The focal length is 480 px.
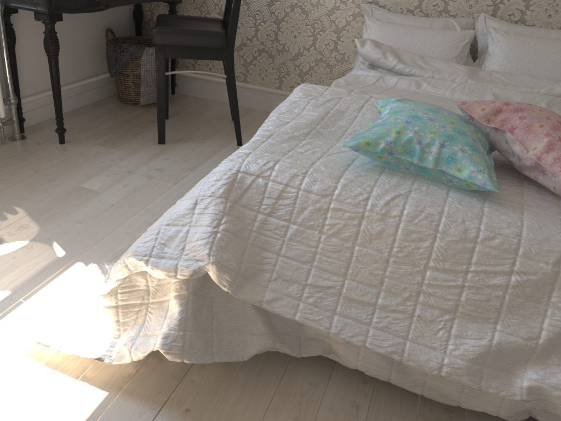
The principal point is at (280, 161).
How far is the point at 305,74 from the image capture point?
2928mm

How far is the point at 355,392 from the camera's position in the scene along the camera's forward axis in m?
1.21

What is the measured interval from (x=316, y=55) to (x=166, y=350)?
2131mm

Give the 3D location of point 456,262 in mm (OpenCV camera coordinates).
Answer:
(376, 215, 1034)

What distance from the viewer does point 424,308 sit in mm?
1053

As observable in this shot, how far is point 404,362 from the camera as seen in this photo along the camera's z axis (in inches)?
40.4

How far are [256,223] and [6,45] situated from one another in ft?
5.62

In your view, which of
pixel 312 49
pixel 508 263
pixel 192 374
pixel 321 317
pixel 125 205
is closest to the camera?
pixel 508 263

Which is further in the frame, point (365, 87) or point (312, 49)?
point (312, 49)

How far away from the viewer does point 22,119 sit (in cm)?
243

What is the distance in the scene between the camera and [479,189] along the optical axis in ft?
3.65

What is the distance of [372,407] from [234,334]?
1.25 feet

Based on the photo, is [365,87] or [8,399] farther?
[365,87]

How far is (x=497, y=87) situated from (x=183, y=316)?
1.56 m

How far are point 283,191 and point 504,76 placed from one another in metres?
1.43

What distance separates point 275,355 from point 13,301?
0.77 m

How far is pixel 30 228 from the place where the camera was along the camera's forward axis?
5.63 feet

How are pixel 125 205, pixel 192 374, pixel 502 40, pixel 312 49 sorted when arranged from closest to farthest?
1. pixel 192 374
2. pixel 125 205
3. pixel 502 40
4. pixel 312 49

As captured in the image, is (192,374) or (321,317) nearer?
(321,317)

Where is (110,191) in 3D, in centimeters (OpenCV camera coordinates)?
(-71, 12, 201)

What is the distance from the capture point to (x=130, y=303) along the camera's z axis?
121 cm

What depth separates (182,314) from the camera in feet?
3.59

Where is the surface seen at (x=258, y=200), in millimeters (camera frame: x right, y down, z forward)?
(-53, 95, 1178)
